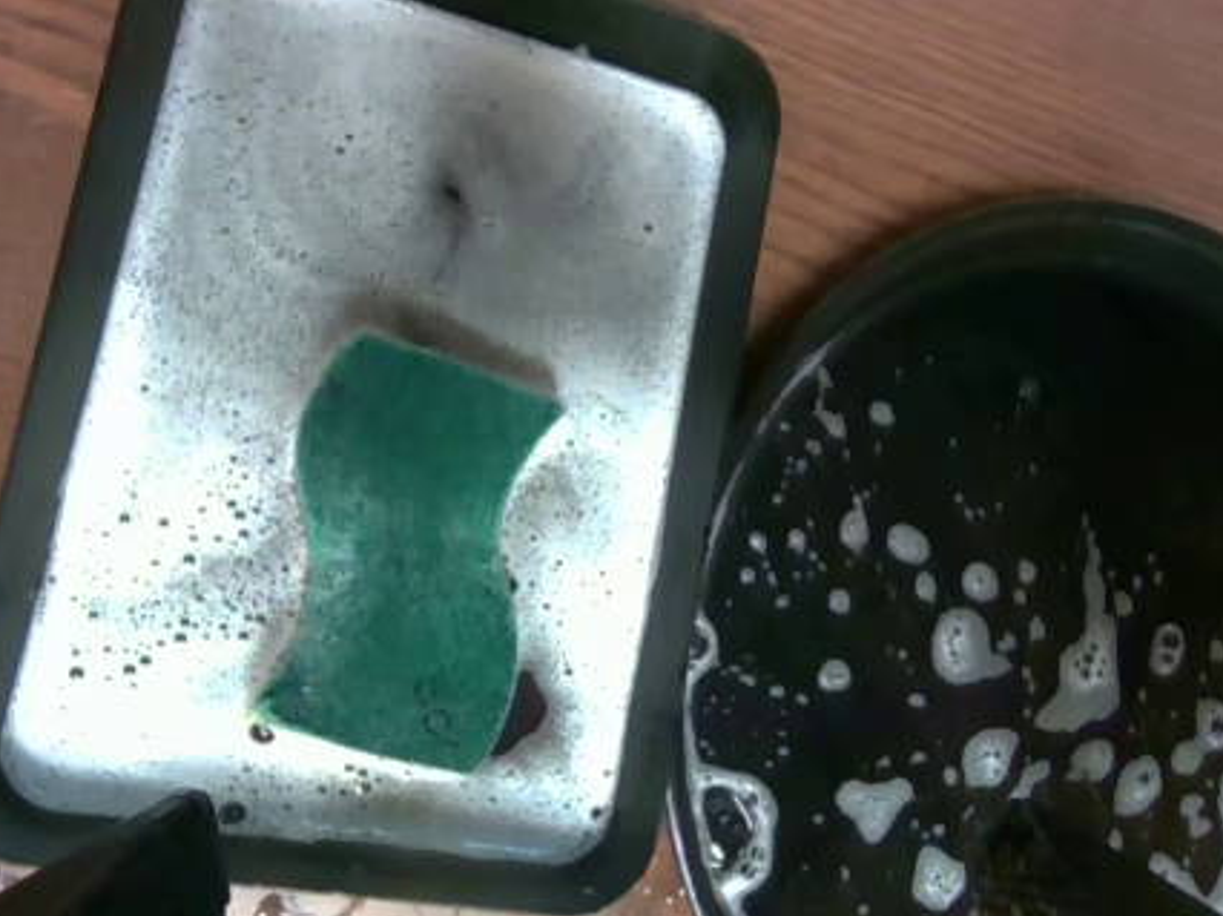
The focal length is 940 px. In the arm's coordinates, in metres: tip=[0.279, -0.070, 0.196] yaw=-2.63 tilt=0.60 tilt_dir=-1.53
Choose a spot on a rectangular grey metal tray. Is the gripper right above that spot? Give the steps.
Rectangular grey metal tray: pixel (81, 486)
Spot straight below the gripper: (416, 678)
Offset right in the picture: about -0.090 m
Offset up in the picture: about 0.052 m
Picture right, in the arm's axes = (cos(yaw), sin(yaw)) = (cos(-2.63), sin(-2.63)) = (-0.872, -0.490)
Picture up, in the arm's axes = (-sin(yaw), cos(yaw)) = (0.490, -0.872)
Move = offset right * picture right + offset up * picture up = -0.090 * (-0.872, -0.490) + 0.052 * (0.490, -0.872) = (0.104, -0.001) m
Target = tip + move = (0.279, -0.070) + (0.104, -0.001) = (0.383, -0.071) m
Distance to move = sqrt(0.104^2 + (-0.001)^2) = 0.104 m
Lined up (within 0.02 m)? 0.104 >= 0.02, so no
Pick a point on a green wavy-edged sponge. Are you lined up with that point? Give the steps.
Green wavy-edged sponge: pixel (411, 544)
Spot straight below the gripper: (416, 678)
Offset right in the picture: about -0.002 m
Offset up in the picture: about 0.037 m
Picture right, in the arm's axes = (cos(yaw), sin(yaw)) = (cos(-2.63), sin(-2.63)) = (-0.872, -0.490)
Picture up, in the arm's axes = (-sin(yaw), cos(yaw)) = (0.490, -0.872)
Move = offset right * picture right + offset up * picture up = -0.002 * (-0.872, -0.490) + 0.037 * (0.490, -0.872) = (0.020, -0.031) m
Target = tip + move = (0.279, -0.070) + (0.020, -0.031) = (0.299, -0.101) m
Distance to move = sqrt(0.020^2 + (-0.031)^2) = 0.037 m
Lined up (within 0.02 m)? 0.037 >= 0.02, so no
